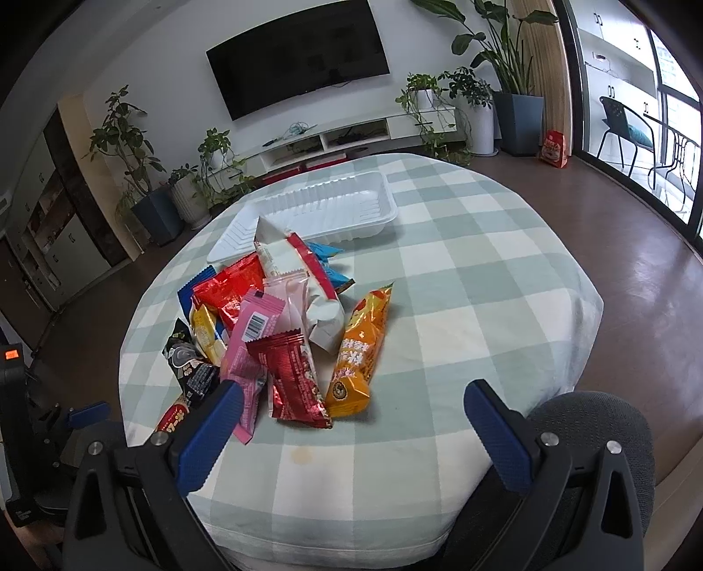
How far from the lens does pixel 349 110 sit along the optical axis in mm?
1781

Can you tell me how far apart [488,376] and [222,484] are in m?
0.210

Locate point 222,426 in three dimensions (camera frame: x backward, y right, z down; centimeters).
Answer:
(-8.4, -4.7, 4.5)

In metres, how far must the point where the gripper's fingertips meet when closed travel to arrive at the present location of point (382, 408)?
0.059

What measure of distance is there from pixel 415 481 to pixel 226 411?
115mm

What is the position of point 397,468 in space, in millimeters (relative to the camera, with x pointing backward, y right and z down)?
(-141, 28, 100)

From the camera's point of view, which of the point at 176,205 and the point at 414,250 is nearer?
the point at 414,250

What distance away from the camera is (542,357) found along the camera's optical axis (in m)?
0.162

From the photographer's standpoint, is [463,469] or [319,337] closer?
[463,469]

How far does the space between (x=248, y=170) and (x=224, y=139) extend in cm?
38.8

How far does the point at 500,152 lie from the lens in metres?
1.715

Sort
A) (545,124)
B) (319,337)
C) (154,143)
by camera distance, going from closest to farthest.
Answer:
(319,337) < (545,124) < (154,143)

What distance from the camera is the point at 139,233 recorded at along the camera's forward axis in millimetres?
2215

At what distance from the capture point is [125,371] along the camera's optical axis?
27.9 centimetres

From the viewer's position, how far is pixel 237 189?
1.950 metres

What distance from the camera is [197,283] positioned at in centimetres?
23.8

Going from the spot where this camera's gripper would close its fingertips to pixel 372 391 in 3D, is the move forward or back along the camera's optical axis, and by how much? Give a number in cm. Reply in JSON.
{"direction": "forward", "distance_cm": 5.6}

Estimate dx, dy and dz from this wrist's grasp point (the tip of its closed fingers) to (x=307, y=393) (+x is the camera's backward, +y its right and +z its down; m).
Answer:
(-0.033, -0.029, 0.020)

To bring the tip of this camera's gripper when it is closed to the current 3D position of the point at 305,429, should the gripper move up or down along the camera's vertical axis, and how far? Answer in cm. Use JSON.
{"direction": "down", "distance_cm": 5.2}

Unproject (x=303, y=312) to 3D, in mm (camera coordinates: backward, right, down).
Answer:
(-193, -35, 6)

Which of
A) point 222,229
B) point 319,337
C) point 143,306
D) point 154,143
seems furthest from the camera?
point 154,143

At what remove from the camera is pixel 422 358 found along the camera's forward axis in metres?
0.193

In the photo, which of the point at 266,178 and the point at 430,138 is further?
the point at 266,178

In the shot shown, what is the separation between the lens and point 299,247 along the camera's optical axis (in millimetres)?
244

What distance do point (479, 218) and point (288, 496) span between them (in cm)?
35.1

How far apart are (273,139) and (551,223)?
213.1cm

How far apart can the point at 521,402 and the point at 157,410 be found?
333 millimetres
